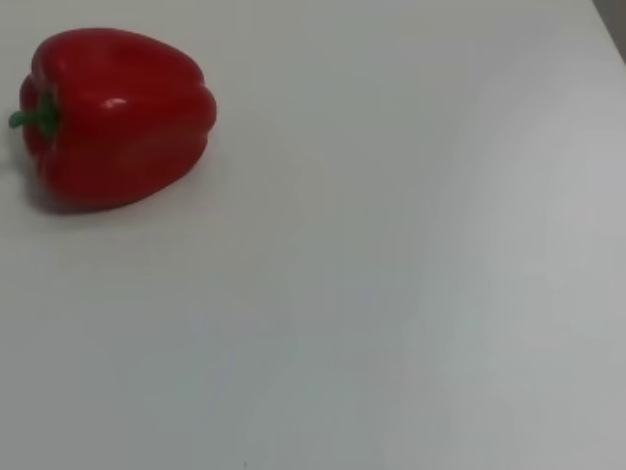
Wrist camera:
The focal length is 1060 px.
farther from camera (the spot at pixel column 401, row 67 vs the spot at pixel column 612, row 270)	spot at pixel column 401, row 67
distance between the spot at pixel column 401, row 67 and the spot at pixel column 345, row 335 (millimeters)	196
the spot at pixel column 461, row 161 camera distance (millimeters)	560
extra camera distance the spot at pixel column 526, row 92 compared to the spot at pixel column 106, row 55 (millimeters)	101
